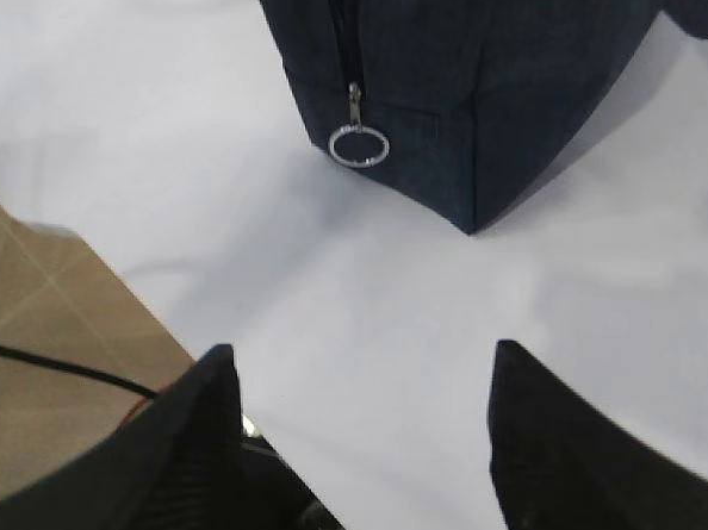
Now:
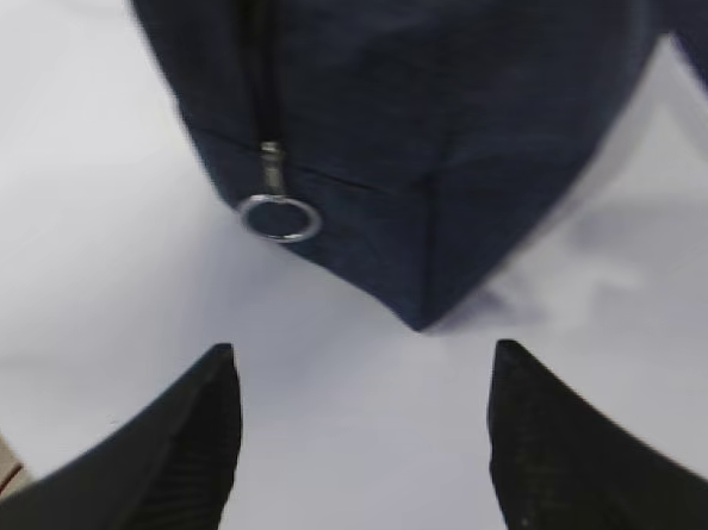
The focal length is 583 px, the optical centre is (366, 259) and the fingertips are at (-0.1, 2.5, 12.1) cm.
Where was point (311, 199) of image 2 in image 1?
[382, 127]
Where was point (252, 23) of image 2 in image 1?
out of view
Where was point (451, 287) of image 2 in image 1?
[492, 194]
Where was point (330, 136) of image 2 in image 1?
[393, 72]
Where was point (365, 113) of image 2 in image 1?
[415, 51]
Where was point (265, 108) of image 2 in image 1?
[349, 57]
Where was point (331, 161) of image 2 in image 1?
[396, 93]
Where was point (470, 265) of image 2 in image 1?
[507, 175]
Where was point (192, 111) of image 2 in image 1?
[293, 67]
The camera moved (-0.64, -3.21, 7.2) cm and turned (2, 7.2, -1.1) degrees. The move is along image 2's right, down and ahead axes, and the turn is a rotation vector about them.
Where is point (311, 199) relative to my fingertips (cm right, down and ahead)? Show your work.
Same point in image 1: (382, 127)
Lens distortion: small
Without the rotation = (382, 127) rotated by (-2, -7.2, 1.1) degrees = (311, 147)
Shift in y = 147 - 199 = -52 px
Pixels from centre = 147 - 259 = -112 px
Depth = (focal length · move down - pixels from centre · move ahead) / shift = (583 · (-3.21) - (-112) · 7.2) / (-52) = (-1871.43 - (-806.4)) / (-52) = -1065.03 / (-52) = 20.5 cm
Right of the camera = (x - centre x) · depth / focal length = (311 - 366) · 20.5 / 583 = -1.9 cm
Down from the camera = (y - centre y) · depth / focal length = (199 - 259) · 20.5 / 583 = -2.1 cm
Offset = (right, down, depth) - fingertips = (-1.9, -2.1, 20.5) - (-0.1, 2.5, 12.1) = (-1.8, -4.6, 8.4) cm
Is that point where the fingertips would close? no
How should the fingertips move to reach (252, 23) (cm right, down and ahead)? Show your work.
Same point in image 1: out of view, so can't triangulate
Depth by eye ≈ 15.5 cm
Right of the camera = (x - centre x) · depth / focal length = (252 - 366) · 15.5 / 583 = -3.0 cm
Down from the camera = (y - centre y) · depth / focal length = (23 - 259) · 15.5 / 583 = -6.3 cm
Offset = (right, down, depth) - fingertips = (-3.0, -6.3, 15.5) - (-0.1, 2.5, 12.1) = (-2.9, -8.8, 3.4) cm
Is that point where the fingertips would close? no
